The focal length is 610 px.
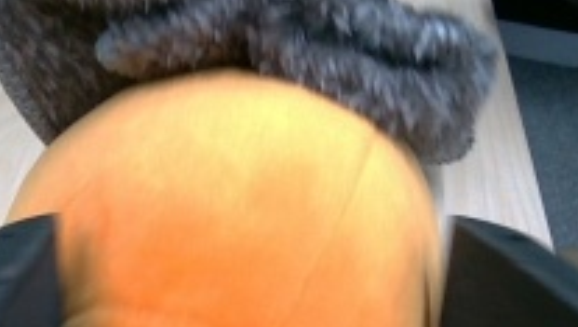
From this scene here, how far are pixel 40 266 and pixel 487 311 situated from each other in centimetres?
6.4

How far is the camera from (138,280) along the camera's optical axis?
0.277ft

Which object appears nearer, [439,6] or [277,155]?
[277,155]

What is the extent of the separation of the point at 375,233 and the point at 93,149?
0.047 meters

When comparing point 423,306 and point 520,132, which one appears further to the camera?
point 520,132

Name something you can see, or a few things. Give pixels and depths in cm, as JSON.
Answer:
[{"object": "grey cloth", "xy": [235, 6], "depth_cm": 12.4}]

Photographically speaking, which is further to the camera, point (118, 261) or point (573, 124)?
point (573, 124)

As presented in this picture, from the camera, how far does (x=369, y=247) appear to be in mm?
93

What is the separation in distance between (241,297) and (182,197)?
0.017 meters

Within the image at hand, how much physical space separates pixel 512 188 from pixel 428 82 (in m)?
0.159

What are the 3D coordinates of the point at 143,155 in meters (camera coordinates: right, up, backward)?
(-0.023, 0.001, -0.093)

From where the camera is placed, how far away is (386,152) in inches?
4.88

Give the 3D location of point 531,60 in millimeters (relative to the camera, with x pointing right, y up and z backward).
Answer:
(561, 238, -1550)

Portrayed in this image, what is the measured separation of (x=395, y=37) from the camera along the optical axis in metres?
0.127

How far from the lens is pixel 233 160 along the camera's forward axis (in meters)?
0.102

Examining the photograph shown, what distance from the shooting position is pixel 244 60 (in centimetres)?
13.0

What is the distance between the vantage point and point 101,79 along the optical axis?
5.37 inches

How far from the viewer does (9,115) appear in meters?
0.279
